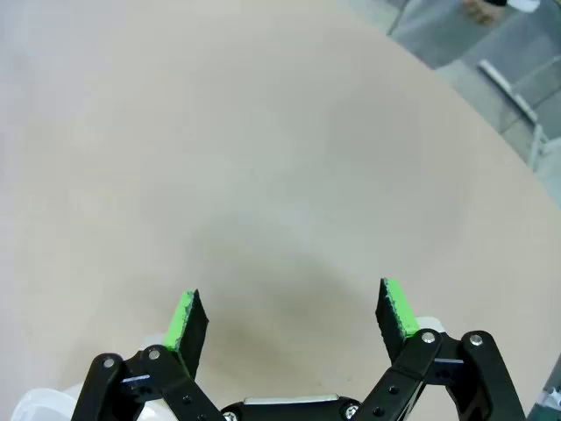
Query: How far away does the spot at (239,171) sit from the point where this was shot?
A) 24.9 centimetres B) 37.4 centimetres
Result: A
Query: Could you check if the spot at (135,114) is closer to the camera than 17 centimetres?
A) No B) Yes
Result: A
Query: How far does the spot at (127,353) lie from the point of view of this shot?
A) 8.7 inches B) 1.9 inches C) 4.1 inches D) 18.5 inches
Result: A
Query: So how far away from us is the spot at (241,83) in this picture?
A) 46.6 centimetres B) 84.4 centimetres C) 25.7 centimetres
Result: C
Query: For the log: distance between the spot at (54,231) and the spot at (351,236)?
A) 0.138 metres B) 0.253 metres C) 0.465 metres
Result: B
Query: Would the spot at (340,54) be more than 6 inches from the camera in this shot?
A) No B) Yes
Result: B
